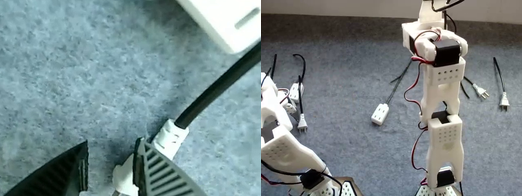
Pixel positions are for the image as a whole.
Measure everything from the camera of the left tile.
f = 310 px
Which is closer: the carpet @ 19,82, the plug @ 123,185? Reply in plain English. From the camera's viewpoint, the closer of the carpet @ 19,82 and the plug @ 123,185 is the carpet.
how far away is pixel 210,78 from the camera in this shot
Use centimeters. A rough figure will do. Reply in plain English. The camera is separated from pixel 210,78 by 12 centimeters.
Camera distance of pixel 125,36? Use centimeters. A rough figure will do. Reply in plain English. From where the picture was taken, pixel 125,36 is about 10 centimeters away.
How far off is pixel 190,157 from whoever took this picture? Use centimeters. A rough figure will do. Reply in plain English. In camera coordinates, pixel 190,157 has a depth of 14 centimeters.
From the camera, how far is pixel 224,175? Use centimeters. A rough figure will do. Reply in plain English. From where the picture was taken, pixel 224,175 is about 15 centimeters away.
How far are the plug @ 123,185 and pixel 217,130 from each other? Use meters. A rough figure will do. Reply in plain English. The real-world distance between the plug @ 123,185 and pixel 217,130 is approximately 0.05 meters.
